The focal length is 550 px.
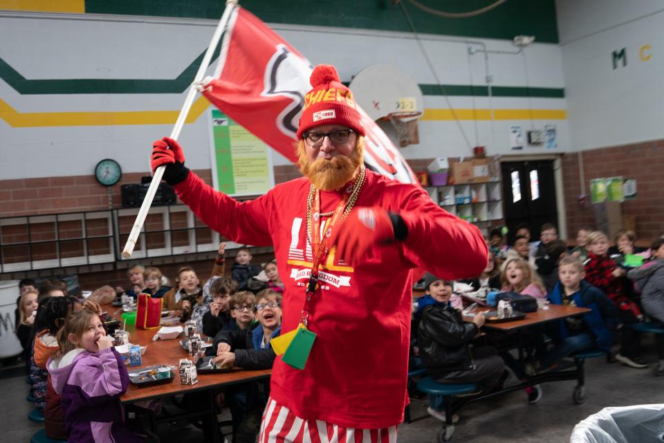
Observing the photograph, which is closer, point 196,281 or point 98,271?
point 196,281

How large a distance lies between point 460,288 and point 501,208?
17.5 feet

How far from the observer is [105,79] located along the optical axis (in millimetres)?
7859

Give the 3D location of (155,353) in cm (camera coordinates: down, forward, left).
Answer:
(93, 387, 125)

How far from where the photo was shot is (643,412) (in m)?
1.98

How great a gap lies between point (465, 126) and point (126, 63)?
611cm

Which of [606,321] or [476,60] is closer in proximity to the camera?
[606,321]

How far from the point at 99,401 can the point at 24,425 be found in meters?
2.59

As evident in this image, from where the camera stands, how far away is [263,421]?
1815 millimetres

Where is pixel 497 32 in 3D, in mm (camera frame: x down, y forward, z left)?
(-3756, 10852, -3289)

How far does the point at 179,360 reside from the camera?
356 centimetres

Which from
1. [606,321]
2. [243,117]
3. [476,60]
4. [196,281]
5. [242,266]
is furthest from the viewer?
[476,60]

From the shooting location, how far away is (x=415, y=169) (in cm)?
987

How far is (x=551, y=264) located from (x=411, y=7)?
236 inches

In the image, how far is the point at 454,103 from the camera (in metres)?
10.4

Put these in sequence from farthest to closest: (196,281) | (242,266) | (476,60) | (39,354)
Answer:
(476,60) → (242,266) → (196,281) → (39,354)

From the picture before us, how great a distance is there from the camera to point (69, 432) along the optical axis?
3059 mm

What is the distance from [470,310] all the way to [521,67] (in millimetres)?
7784

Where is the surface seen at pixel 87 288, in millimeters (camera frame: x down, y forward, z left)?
(949, 7691, 3441)

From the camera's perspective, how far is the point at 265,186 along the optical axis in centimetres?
875

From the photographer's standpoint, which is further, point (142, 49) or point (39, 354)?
point (142, 49)

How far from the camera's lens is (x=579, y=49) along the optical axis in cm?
1111

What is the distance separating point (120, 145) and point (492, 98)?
6947 millimetres
